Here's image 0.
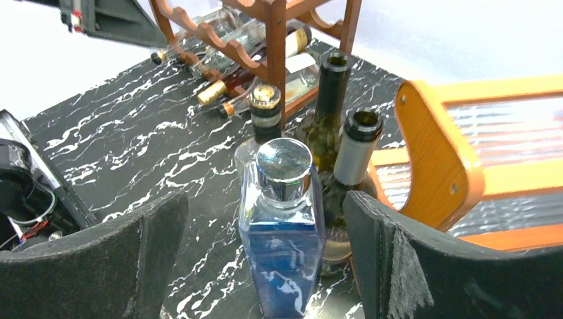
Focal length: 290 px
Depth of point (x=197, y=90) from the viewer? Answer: 69.3 centimetres.
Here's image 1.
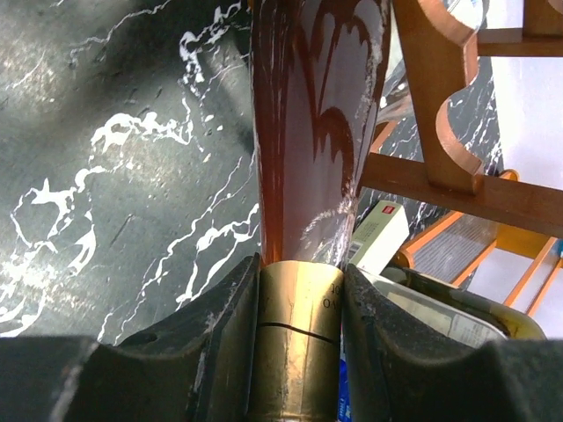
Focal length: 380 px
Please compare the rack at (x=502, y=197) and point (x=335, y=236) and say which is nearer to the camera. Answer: Point (x=335, y=236).
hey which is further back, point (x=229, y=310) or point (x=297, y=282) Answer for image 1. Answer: Point (x=297, y=282).
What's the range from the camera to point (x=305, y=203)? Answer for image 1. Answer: 12.9 centimetres.
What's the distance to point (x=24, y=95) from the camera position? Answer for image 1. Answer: 19.7 centimetres.
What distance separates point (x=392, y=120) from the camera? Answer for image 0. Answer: 62.5 centimetres.
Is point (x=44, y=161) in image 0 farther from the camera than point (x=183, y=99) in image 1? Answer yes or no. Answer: Yes.
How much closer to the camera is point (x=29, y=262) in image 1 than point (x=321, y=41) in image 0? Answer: 59.3 centimetres.
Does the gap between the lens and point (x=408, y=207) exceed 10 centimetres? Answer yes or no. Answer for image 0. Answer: Yes.
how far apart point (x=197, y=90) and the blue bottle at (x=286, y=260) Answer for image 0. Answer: 58.3 centimetres.
